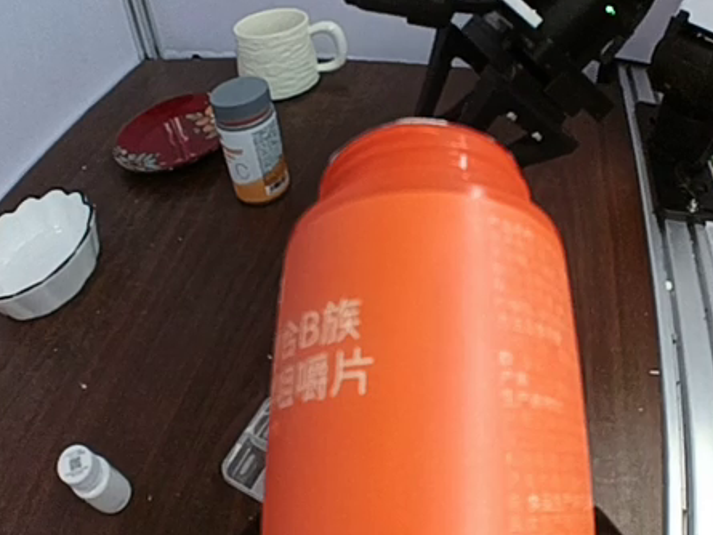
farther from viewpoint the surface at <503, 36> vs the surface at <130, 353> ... the surface at <130, 353>
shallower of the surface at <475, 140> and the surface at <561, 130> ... the surface at <475, 140>
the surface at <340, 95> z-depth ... 61.7 cm
